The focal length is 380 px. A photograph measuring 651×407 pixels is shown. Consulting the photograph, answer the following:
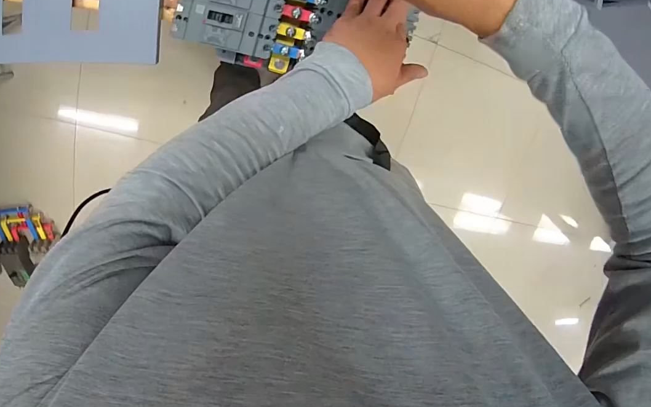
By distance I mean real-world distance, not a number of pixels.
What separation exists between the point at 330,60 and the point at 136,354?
297 millimetres

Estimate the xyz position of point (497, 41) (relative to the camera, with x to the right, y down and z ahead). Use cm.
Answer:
(9.4, -8.5, 17.7)

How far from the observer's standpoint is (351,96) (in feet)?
1.151

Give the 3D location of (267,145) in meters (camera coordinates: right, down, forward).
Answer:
(-0.049, -0.050, 0.320)

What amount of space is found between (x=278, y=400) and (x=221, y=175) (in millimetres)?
195

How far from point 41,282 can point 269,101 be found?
0.235 meters

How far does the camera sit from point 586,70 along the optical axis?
0.157 metres

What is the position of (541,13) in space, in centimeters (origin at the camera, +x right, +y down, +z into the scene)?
(11.4, -9.5, 15.6)

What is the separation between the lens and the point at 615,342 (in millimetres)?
176

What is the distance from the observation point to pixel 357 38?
351 millimetres

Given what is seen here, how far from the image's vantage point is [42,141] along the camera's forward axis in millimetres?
1140

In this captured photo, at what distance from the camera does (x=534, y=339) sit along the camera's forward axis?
0.693ft

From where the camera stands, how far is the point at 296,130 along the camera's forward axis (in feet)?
1.089

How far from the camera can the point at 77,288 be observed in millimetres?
186

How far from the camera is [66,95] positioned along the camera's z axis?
1.074m

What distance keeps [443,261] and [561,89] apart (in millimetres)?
132
